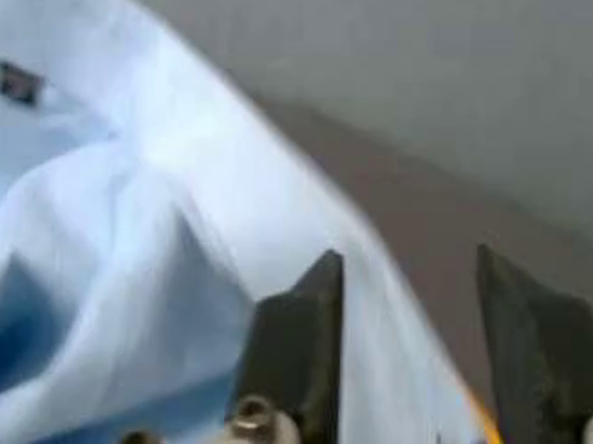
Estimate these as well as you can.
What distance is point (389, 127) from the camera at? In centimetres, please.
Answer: 42.1 centimetres.
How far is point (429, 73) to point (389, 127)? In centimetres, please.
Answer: 4.3 centimetres.
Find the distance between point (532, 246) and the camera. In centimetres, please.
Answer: 39.8 centimetres.
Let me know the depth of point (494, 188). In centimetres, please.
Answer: 40.5 centimetres.
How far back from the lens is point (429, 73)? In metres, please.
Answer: 0.393 metres.
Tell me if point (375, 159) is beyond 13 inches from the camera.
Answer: Yes.
